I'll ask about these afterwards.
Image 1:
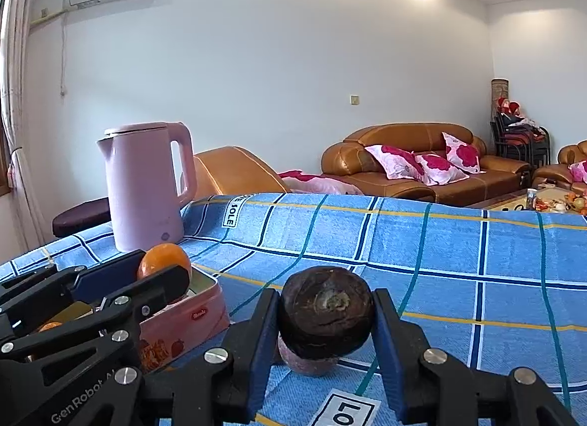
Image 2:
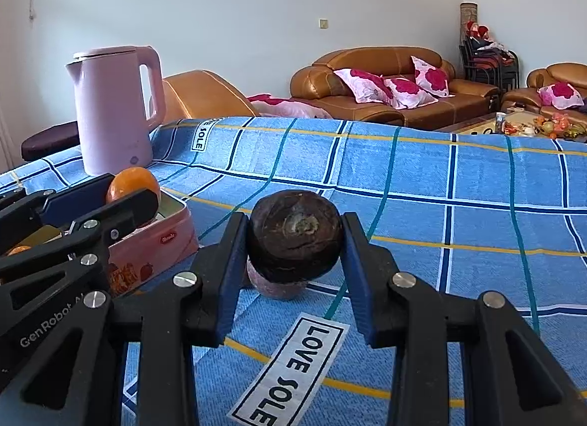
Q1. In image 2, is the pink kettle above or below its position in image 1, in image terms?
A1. Above.

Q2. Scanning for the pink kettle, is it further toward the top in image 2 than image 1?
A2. Yes.

